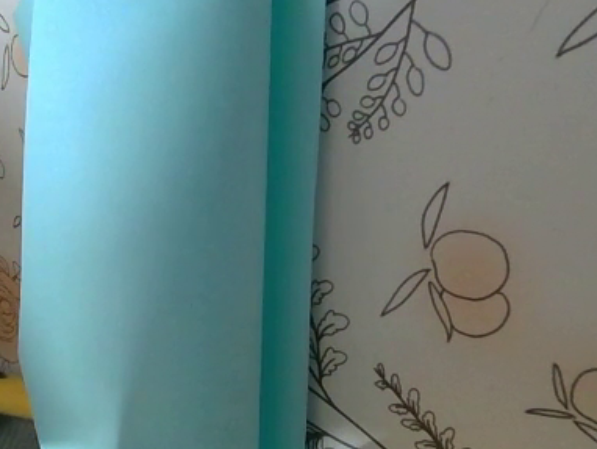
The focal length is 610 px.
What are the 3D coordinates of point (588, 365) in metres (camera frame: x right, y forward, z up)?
(0.032, 0.071, -0.016)

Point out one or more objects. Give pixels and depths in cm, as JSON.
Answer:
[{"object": "paper", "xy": [160, 204], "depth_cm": 7.9}]

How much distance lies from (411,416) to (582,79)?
4.7 centimetres

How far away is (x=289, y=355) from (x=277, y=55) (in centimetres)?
3.9

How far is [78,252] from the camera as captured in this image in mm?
85

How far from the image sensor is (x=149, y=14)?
7.6cm

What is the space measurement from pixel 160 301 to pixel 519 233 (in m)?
0.045

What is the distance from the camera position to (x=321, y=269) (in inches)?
3.51

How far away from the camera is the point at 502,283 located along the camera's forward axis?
0.075m

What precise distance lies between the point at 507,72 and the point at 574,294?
0.026 metres

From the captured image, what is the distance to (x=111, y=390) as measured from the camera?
0.280ft

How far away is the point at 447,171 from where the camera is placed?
3.01 inches

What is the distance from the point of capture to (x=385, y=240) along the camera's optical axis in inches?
3.26

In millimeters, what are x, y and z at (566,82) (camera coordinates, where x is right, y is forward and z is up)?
(28, 68, 15)

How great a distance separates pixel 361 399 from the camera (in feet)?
0.290
